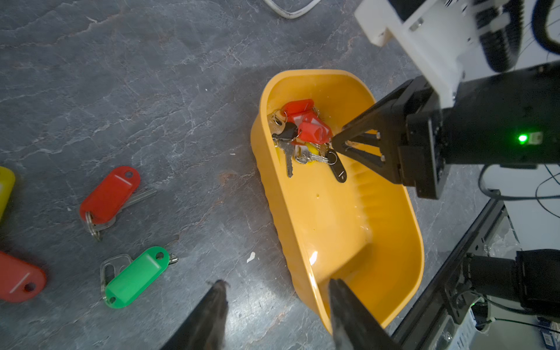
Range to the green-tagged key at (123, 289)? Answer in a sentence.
I'd say 0.15 m.
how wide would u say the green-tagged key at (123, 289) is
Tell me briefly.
The green-tagged key at (123, 289): about 0.02 m.
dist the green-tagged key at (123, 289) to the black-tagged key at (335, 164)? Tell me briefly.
Estimated: 0.25 m.
